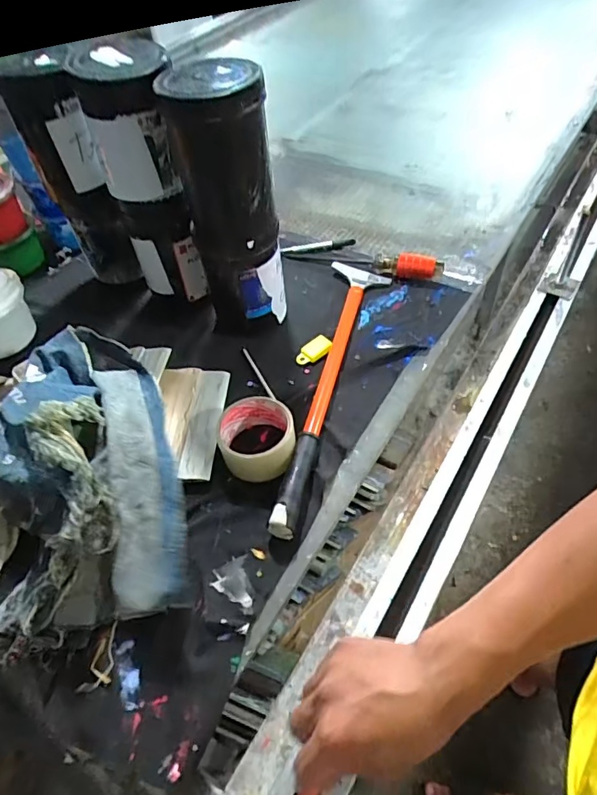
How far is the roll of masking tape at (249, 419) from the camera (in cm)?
58.4
